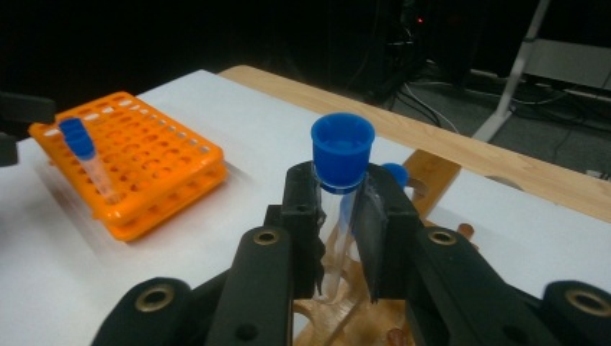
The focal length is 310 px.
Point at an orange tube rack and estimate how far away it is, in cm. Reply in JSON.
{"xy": [136, 163], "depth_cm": 31.4}
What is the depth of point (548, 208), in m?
0.30
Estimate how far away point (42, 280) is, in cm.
26.9
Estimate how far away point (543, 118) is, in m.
1.54
